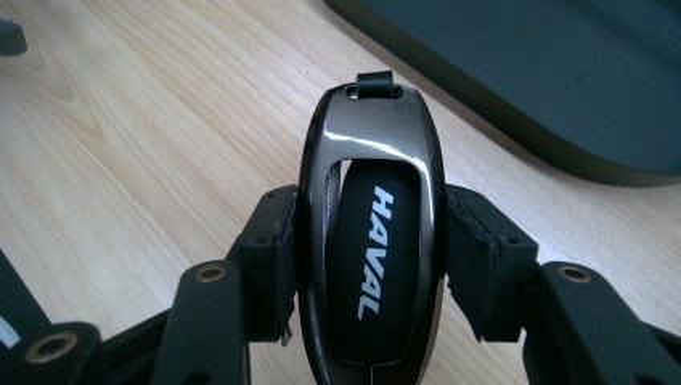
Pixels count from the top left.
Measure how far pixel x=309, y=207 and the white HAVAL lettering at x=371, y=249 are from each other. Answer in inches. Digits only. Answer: 0.7
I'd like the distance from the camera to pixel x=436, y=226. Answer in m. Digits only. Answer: 0.083
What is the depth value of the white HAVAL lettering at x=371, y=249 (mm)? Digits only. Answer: 84
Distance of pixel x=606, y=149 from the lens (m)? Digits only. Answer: 0.184
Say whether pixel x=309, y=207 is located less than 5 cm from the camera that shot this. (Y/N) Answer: N
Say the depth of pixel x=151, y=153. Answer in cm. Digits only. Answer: 22.8
